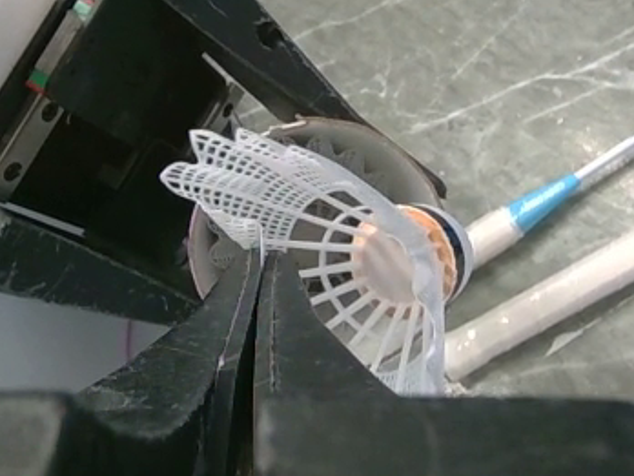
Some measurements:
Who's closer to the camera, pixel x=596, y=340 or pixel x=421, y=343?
pixel x=421, y=343
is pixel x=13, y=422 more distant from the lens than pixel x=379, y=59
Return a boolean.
false
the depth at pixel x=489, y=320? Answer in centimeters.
45.3 cm
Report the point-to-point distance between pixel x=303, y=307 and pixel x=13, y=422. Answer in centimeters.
7.9 cm
